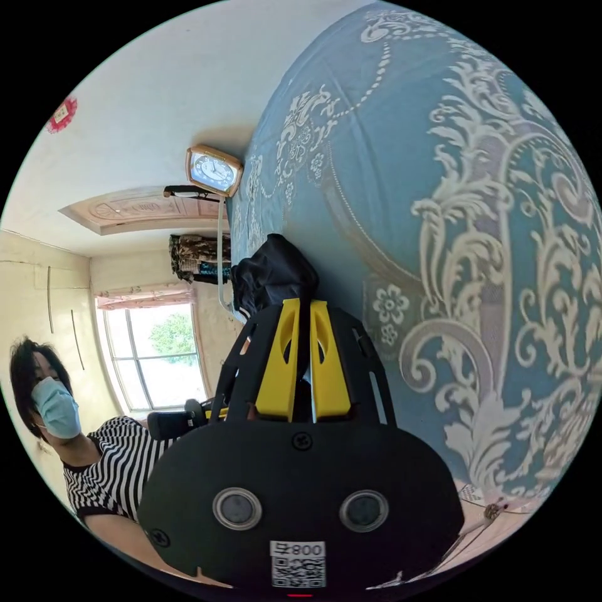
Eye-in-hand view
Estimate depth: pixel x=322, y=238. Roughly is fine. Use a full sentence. The range from the camera to pixel x=322, y=238 is 0.3 m.
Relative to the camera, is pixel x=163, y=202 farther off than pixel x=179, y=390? No.
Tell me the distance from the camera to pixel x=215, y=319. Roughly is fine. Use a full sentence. As far as I can tell, pixel x=215, y=319 is 3.4 m from the camera.
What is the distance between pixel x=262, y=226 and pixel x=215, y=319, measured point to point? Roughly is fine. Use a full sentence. The distance of pixel x=262, y=226 from pixel x=215, y=319 is about 3.3 m.
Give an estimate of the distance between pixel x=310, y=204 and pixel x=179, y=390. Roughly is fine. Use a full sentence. The vector from pixel x=310, y=204 to pixel x=179, y=390 has a length of 4.6 m.
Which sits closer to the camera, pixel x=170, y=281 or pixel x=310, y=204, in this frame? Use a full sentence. Of pixel x=170, y=281 and pixel x=310, y=204, nearest the camera position is pixel x=310, y=204.
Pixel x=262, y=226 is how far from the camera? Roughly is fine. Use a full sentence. The range from the camera to pixel x=262, y=226 is 0.6 m.
